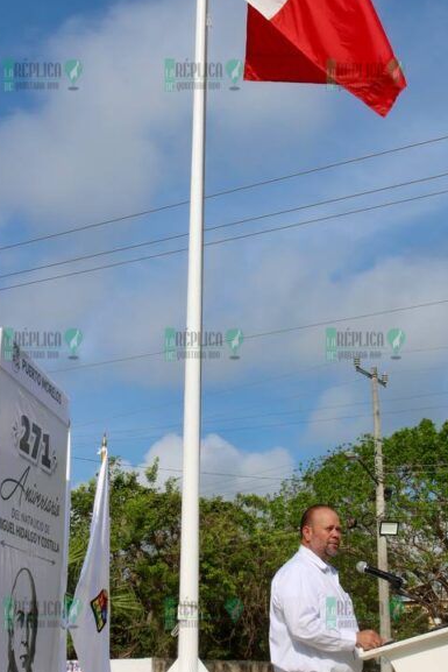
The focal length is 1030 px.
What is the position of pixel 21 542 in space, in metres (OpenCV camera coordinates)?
(-1.00, 1.02, 5.16)

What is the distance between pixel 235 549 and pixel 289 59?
26.3 m

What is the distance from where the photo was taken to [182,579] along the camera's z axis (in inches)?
303

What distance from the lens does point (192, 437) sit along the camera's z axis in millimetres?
7930

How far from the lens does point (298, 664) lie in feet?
16.5

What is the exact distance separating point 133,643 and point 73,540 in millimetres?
5750

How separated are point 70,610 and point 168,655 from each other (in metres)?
25.8

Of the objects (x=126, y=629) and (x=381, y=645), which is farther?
(x=126, y=629)

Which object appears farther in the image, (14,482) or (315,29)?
(315,29)

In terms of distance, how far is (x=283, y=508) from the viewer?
127ft

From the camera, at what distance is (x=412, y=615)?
127ft

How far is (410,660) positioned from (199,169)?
511cm

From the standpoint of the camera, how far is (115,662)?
26560 mm

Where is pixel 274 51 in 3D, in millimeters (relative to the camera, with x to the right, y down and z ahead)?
(497, -2803, 10197)

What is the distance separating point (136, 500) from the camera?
32782mm

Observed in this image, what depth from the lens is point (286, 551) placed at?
113 feet

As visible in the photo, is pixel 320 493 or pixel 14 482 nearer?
pixel 14 482

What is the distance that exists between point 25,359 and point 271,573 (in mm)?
30143

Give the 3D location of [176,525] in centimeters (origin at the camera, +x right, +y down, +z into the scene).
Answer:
(-155, 619, 3377)

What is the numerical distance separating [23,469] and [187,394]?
114 inches

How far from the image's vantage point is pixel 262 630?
35535mm

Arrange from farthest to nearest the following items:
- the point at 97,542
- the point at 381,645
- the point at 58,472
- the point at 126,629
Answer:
the point at 126,629 → the point at 97,542 → the point at 58,472 → the point at 381,645

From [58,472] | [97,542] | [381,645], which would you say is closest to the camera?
[381,645]
